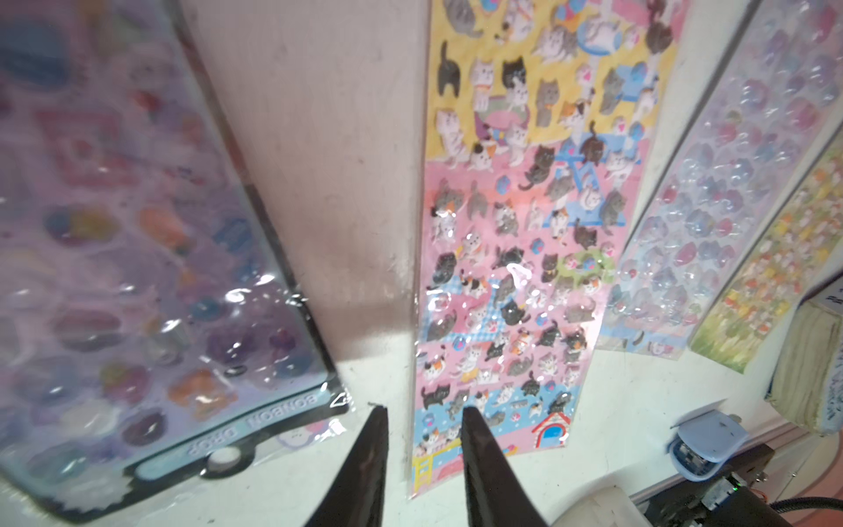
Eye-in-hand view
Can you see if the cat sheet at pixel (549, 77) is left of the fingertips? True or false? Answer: False
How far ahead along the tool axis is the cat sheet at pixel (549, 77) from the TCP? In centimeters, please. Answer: 5.0
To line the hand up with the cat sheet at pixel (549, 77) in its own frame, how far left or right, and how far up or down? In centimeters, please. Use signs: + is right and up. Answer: 4.2, 9.4
